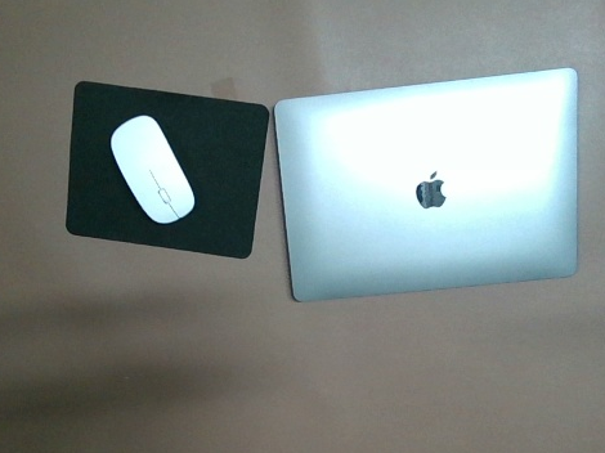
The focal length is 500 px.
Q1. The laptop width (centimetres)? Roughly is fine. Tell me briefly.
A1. In reality, the laptop is 21 cm wide.

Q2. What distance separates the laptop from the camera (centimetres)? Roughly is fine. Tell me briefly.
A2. The laptop appears at a camera distance of 52 cm.

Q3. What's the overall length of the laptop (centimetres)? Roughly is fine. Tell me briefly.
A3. At full length, the laptop measures close to 30 cm.

